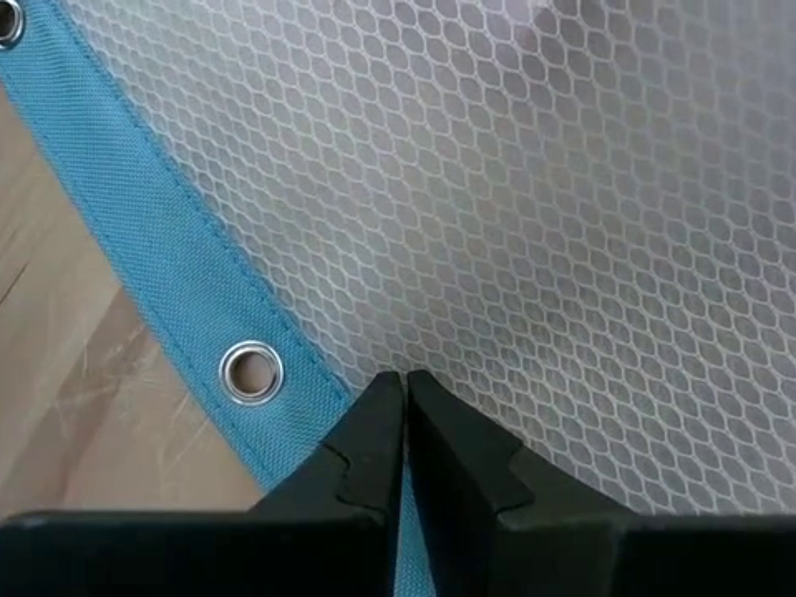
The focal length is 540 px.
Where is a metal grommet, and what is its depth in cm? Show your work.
Location: (252, 367)
Edges: (237, 344), (266, 400)
Size in pixels = √((266 - 237)² + (400 - 344)²) = 63 px
True size ≈ 1.3 cm
Depth = focal length × true size / size in pixels = 540 × 1.3 / 63 = 11.1 cm
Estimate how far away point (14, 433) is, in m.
0.123
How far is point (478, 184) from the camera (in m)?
0.104
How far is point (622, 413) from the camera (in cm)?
9.9
